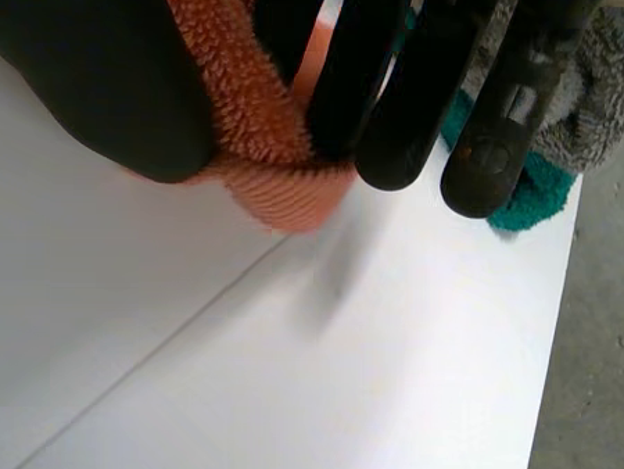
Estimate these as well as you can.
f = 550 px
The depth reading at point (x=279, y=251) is one hundred fifty-eight millimetres.
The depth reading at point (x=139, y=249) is one hundred twenty-seven millimetres.
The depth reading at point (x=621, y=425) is eight hundred four millimetres.
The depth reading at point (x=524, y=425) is two hundred twenty-three millimetres.
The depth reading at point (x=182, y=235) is one hundred thirty-six millimetres.
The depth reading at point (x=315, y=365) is one hundred fifty-three millimetres.
